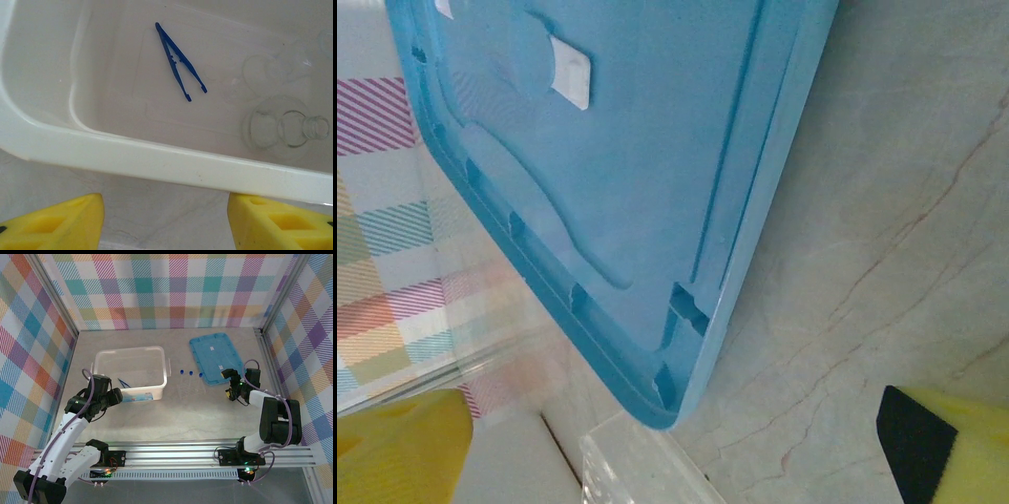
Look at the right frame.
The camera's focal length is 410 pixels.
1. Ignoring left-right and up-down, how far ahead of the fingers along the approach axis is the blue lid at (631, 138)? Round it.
7 cm
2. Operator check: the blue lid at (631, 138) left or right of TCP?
left
